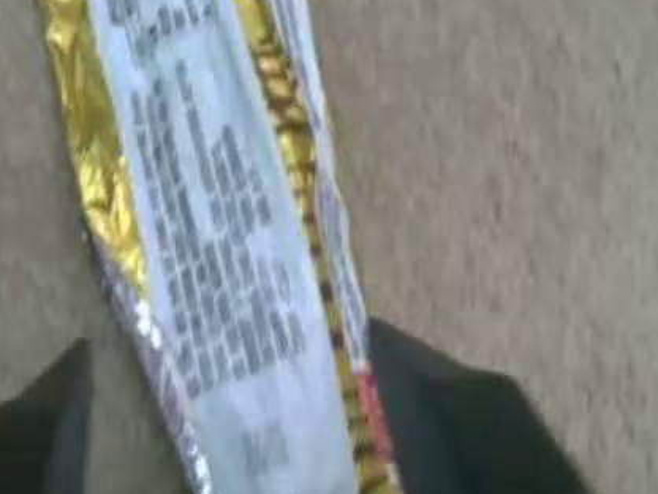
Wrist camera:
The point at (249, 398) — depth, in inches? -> 6.2
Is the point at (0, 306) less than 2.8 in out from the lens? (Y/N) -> N
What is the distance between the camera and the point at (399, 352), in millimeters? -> 111
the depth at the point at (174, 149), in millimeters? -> 172
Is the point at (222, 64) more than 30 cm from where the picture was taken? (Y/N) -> N
